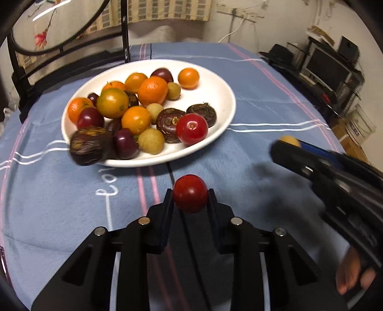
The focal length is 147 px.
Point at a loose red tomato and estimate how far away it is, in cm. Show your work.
Pixel: (190, 193)
Edge pixels: (190, 174), (190, 213)
Span in pixels = 213 − 174 = 39 px
Real span ≈ 3.0 cm
Distance from the camera = focal length × real span / span in pixels = 147 × 3.0 / 39 = 11.3 cm
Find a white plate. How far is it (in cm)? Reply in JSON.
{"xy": [222, 95], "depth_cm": 20.6}
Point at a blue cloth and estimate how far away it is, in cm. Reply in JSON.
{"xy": [251, 100], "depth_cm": 24.9}
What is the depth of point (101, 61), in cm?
25.4
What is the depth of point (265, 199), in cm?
14.2
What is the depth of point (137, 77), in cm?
19.9
